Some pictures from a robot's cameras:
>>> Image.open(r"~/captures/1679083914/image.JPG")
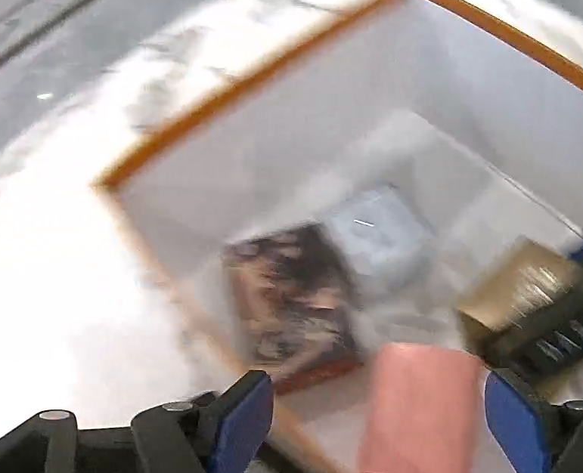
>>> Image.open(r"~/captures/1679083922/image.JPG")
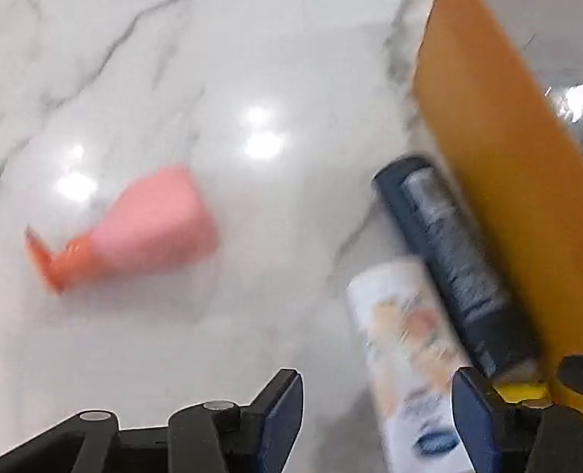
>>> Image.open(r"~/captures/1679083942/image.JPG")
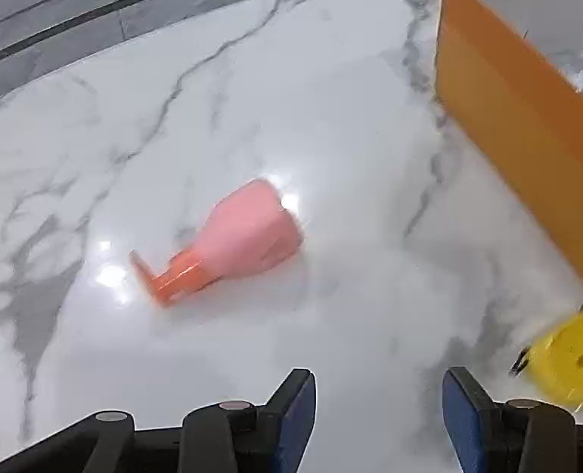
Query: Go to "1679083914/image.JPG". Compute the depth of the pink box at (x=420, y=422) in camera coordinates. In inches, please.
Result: Looks like 8.3 in.
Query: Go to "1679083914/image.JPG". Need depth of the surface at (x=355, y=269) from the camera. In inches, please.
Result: It's about 11.0 in away.
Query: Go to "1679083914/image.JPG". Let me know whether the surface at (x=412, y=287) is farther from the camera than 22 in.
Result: No
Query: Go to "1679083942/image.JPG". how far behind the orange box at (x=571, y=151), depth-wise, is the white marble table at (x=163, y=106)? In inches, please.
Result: Depth difference is 7.1 in.
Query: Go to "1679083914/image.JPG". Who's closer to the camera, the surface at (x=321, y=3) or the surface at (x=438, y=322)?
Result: The closer one is the surface at (x=438, y=322).
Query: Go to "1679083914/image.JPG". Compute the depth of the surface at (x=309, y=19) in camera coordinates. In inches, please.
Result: Somewhere near 17.2 in.
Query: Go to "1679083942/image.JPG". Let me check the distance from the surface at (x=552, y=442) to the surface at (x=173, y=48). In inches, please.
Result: About 20.7 in, straight-line.
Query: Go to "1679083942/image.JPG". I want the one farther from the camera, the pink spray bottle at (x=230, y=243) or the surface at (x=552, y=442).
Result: That's the pink spray bottle at (x=230, y=243).
